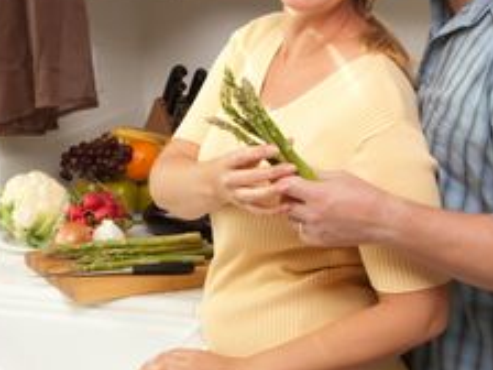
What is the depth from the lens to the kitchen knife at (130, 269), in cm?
214.1
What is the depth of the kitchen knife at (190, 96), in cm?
304.3
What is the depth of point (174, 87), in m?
3.053
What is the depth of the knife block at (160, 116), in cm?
300.4
